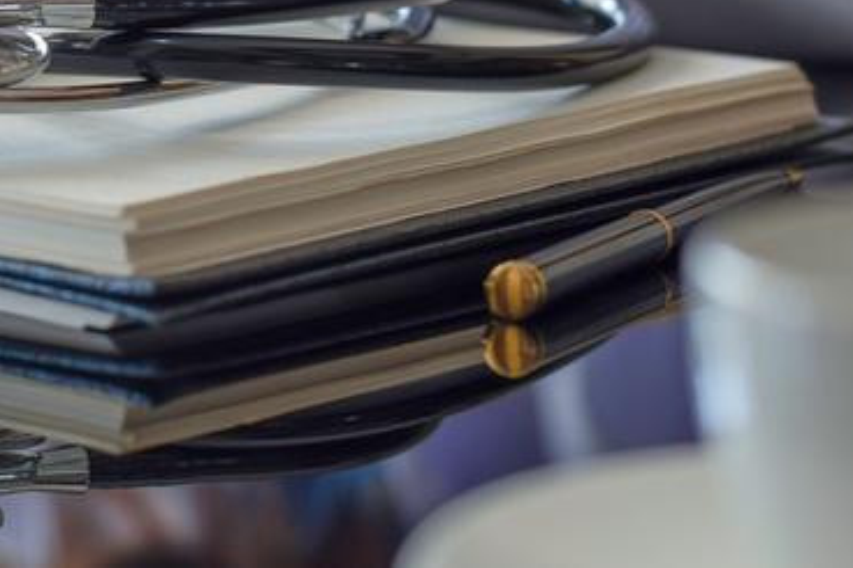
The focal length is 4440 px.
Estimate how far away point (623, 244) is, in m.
0.799
